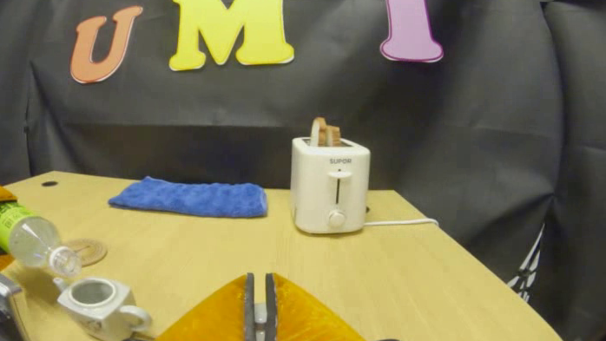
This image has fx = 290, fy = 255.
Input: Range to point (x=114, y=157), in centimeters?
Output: 68.4 centimeters
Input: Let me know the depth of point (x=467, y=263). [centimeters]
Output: 34.3 centimeters
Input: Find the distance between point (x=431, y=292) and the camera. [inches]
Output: 11.2 inches
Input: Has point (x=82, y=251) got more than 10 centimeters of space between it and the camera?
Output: Yes
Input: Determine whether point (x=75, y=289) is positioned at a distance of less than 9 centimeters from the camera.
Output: No
